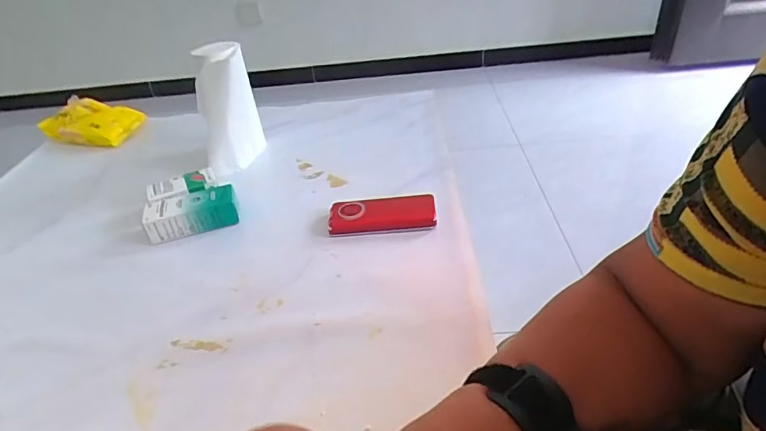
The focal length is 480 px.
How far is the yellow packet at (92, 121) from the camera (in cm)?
76.0
